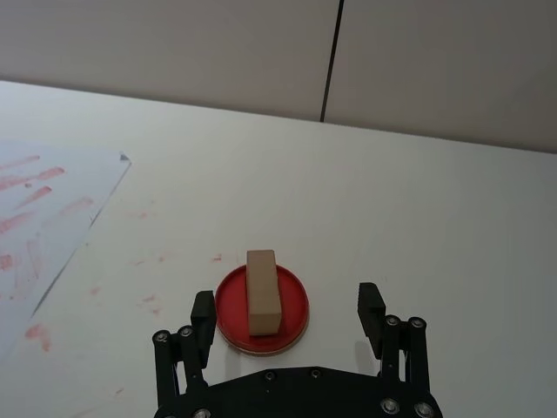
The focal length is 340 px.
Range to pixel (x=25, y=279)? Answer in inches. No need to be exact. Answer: 10 in
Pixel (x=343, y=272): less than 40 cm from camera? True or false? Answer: True
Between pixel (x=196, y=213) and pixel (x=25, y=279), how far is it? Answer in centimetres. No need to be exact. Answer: 14 cm
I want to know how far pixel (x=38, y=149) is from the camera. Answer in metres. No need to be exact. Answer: 0.36 m
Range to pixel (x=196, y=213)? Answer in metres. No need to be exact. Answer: 0.31 m
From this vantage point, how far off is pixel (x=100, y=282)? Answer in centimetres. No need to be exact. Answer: 26 cm
